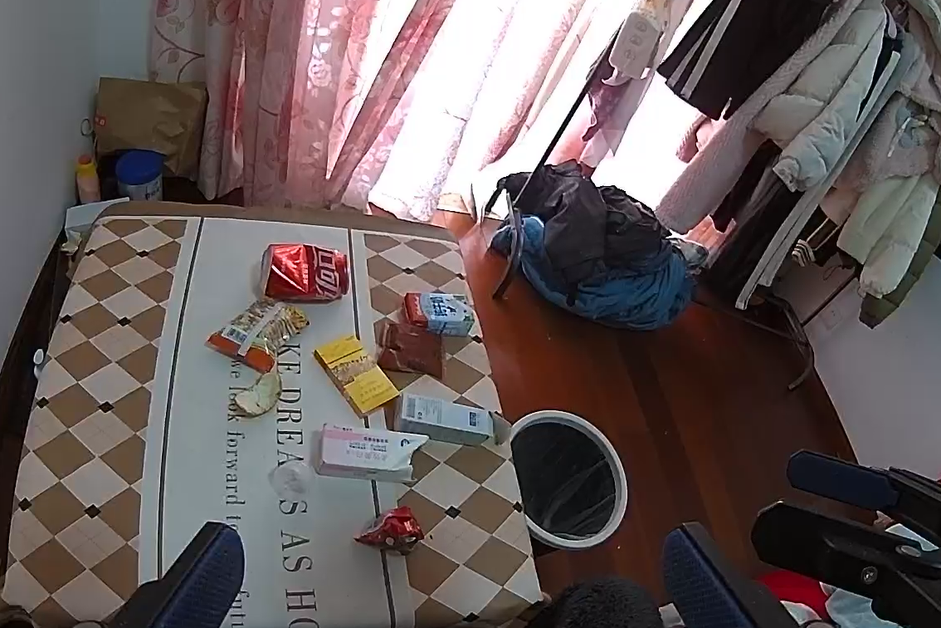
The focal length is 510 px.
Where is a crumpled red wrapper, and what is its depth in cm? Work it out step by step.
Position in the image: (389, 529)
Edge pixels: (372, 546), (417, 519)
Apparent size = √((417 − 372)² + (546 − 519)²) = 52 px
Physical size ≈ 5.3 cm
Distance from the camera = focal length × physical size ÷ apparent size = 510 × 5.3 ÷ 52 = 52.0 cm
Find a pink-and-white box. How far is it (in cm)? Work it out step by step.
Position in the image: (363, 454)
Edge pixels: (316, 448), (412, 457)
Apparent size = √((412 − 316)² + (457 − 448)²) = 96 px
Physical size ≈ 10.0 cm
Distance from the camera = focal length × physical size ÷ apparent size = 510 × 10.0 ÷ 96 = 53.1 cm
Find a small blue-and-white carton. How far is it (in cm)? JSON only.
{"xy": [441, 313], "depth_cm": 66.6}
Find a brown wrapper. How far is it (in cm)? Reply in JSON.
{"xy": [411, 349], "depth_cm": 63.3}
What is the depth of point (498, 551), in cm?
53.8
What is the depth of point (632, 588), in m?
0.52
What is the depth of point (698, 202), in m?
1.21
